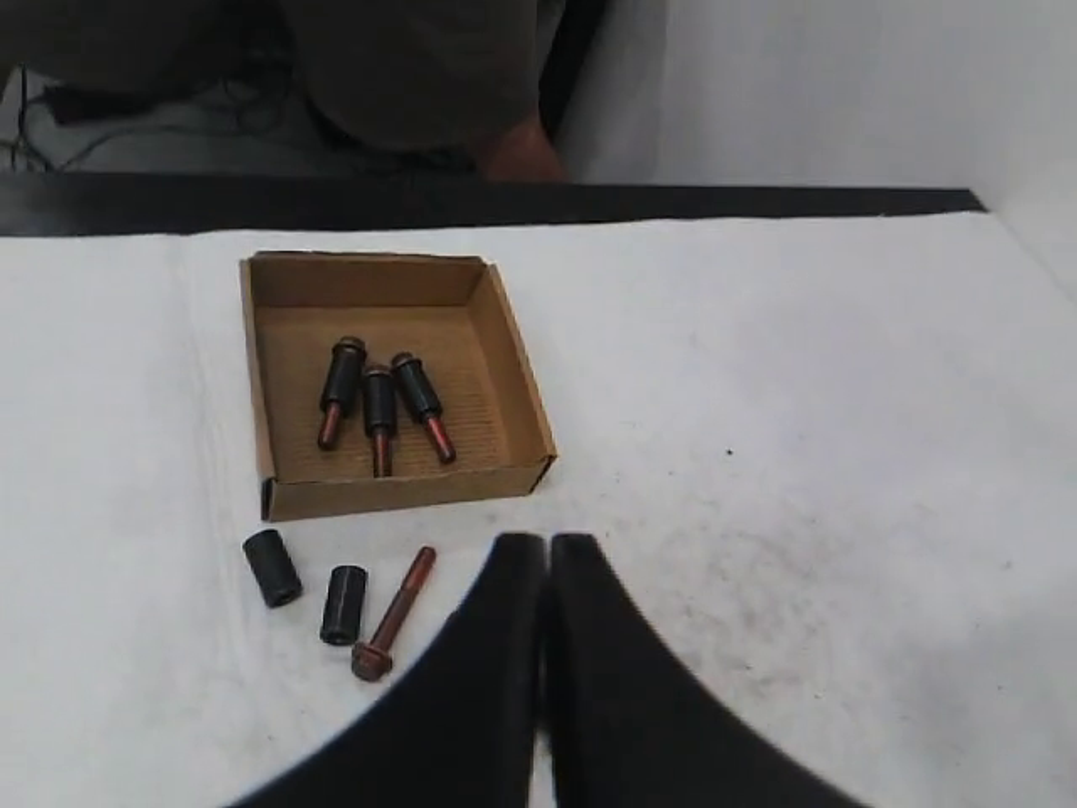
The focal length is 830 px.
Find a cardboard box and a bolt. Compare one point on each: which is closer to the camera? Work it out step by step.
Cardboard box: at (440, 310), depth ~ 55.7 cm
Bolt: at (372, 660), depth ~ 38.2 cm
Comparison: 38.2 < 55.7
Answer: bolt
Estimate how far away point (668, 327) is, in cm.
61.9
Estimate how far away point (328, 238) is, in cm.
57.6
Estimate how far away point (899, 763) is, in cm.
44.2
